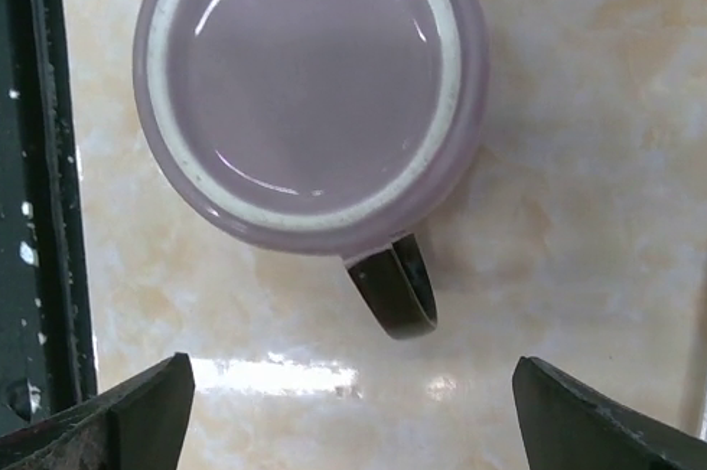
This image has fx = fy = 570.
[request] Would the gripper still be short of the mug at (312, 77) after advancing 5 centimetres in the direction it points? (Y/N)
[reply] N
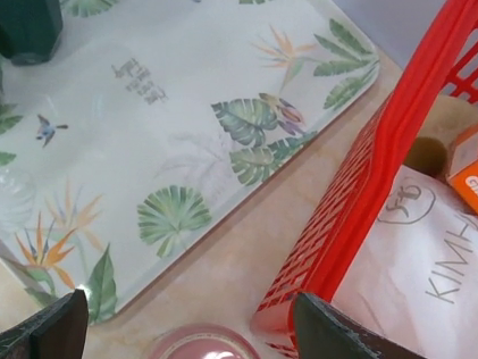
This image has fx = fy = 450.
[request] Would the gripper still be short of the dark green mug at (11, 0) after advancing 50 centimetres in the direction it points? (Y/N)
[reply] N
